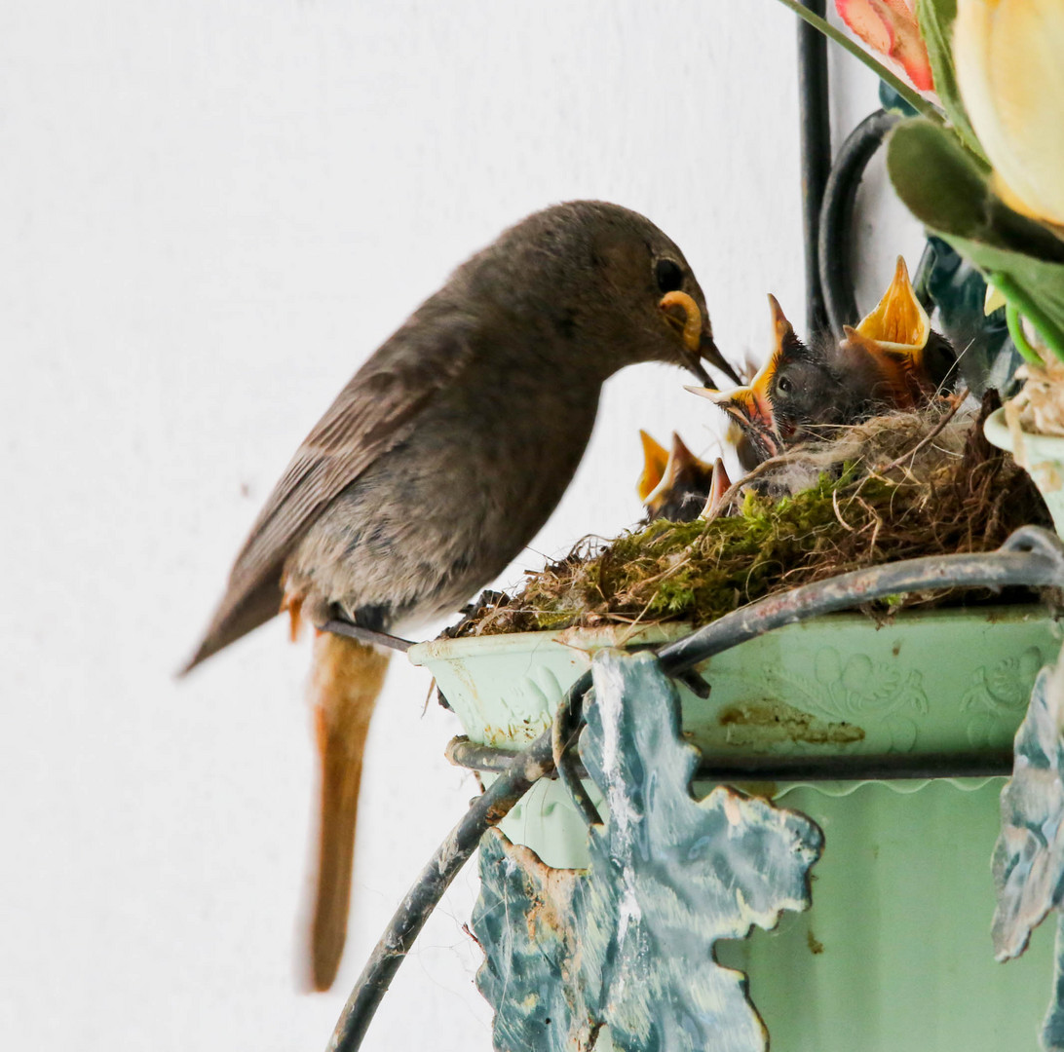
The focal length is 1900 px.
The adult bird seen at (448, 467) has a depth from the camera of 30.1 centimeters.
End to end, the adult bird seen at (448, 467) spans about 13.8 centimeters.
